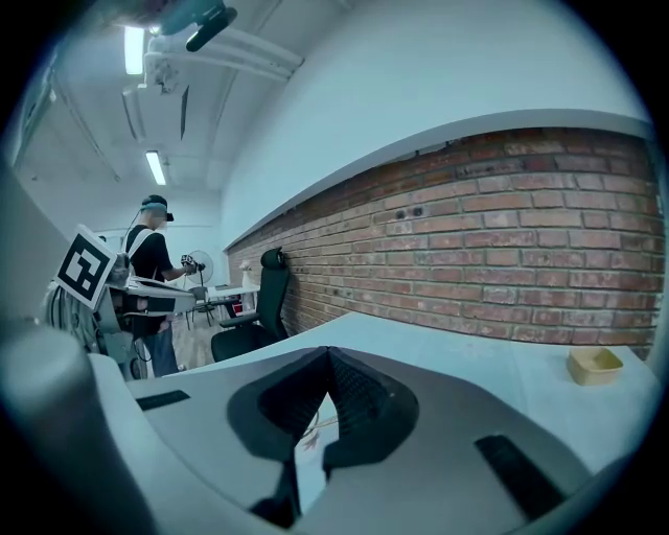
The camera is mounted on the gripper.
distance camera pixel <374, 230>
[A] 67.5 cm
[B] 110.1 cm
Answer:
[A]
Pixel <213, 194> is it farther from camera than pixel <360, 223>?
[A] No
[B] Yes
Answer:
[B]
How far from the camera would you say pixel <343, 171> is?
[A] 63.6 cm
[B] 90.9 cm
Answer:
[A]
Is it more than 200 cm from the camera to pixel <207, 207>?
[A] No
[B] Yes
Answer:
[B]
